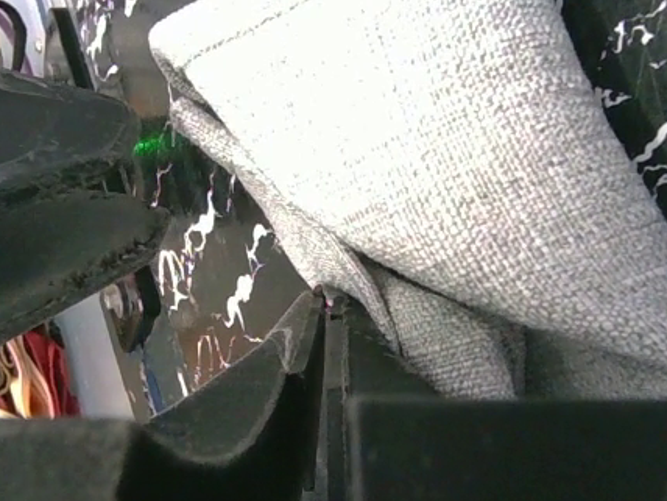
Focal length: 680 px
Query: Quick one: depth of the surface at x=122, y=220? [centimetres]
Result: 13.4 cm
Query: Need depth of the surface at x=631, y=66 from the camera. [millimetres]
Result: 94 mm
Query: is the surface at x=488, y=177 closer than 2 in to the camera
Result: No
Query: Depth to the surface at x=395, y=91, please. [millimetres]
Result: 100 mm
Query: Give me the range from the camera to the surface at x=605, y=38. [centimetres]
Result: 9.7 cm
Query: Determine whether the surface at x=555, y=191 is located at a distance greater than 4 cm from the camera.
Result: Yes
